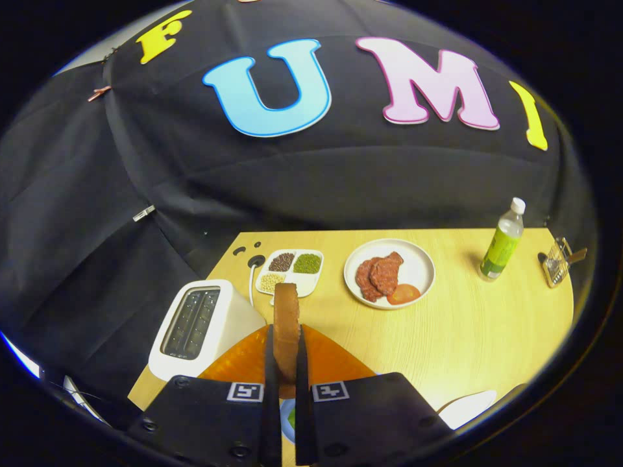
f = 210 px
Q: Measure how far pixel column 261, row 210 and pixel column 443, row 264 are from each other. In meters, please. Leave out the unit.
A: 0.585
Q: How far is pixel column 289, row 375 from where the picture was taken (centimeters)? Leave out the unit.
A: 9.0
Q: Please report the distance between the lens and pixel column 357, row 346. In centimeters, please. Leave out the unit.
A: 32.5
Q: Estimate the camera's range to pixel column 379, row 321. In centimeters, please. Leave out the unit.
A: 36.0
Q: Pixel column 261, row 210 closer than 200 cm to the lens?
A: yes
